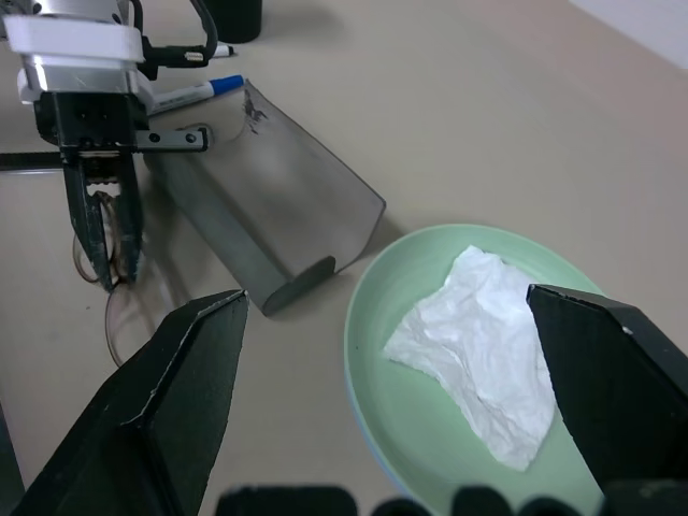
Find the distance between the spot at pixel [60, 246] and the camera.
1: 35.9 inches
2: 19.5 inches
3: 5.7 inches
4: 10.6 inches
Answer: 4
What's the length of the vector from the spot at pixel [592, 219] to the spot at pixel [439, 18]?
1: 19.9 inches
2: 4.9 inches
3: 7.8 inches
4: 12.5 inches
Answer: 4
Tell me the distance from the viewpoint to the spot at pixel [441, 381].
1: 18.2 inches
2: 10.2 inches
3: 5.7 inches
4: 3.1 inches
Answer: 2
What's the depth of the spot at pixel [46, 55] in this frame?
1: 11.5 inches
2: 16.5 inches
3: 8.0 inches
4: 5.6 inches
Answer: 3
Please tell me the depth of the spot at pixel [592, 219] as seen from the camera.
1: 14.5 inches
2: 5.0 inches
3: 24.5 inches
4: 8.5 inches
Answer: 1
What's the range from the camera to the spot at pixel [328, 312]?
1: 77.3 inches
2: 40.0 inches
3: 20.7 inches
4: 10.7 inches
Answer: 4
